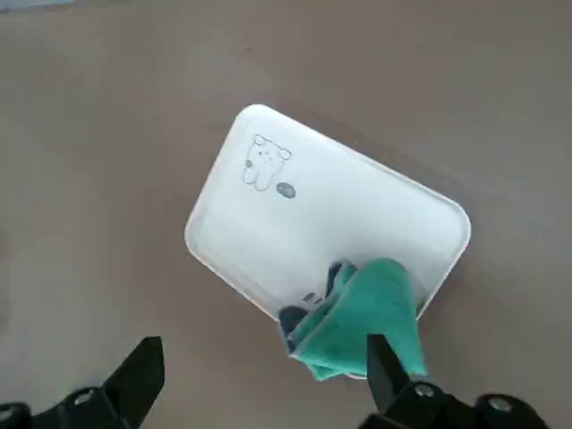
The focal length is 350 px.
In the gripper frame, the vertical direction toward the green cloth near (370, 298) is down.
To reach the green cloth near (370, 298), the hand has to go right.
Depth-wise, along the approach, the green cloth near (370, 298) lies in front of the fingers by 188 mm.
